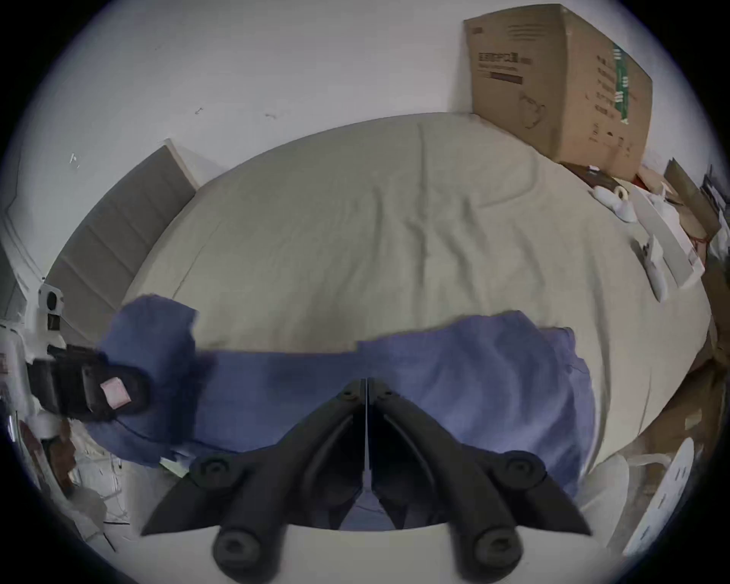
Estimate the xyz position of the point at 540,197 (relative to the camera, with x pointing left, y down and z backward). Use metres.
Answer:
(-0.313, -0.170, -0.277)

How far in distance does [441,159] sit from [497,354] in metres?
0.422

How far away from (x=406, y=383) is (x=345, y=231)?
0.752ft

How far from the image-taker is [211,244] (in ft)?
1.329

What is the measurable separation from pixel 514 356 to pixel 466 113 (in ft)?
3.453

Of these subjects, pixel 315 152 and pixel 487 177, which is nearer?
pixel 487 177

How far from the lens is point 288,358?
0.668 feet

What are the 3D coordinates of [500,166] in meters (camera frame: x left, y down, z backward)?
(-0.290, -0.269, -0.350)

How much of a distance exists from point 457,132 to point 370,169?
0.354m

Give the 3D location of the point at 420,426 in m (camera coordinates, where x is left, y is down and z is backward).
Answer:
(-0.019, 0.045, -0.063)

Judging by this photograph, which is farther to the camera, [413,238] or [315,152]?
[315,152]

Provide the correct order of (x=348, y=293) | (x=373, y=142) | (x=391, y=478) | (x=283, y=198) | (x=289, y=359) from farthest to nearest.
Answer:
(x=373, y=142) → (x=283, y=198) → (x=348, y=293) → (x=289, y=359) → (x=391, y=478)

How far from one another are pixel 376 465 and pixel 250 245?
38.7 cm

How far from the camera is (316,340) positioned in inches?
8.69

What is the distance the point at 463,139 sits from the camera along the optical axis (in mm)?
458

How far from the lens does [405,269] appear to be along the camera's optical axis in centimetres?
24.8

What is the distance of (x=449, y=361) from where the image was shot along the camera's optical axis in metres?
0.163

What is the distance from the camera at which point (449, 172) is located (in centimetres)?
35.5

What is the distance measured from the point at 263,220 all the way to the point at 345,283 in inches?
10.50

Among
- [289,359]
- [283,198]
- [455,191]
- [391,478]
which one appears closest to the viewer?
[391,478]

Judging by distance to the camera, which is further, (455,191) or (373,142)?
(373,142)

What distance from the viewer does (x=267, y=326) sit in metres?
0.246

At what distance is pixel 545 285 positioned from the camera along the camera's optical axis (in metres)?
0.194
